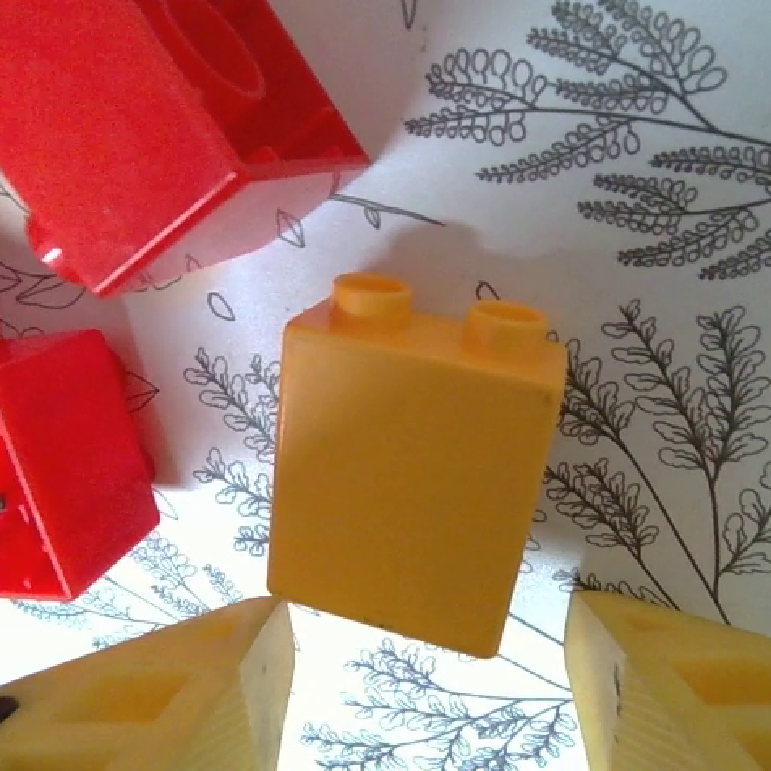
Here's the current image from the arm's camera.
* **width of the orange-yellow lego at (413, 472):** 30 mm
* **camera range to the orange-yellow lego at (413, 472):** 70 mm
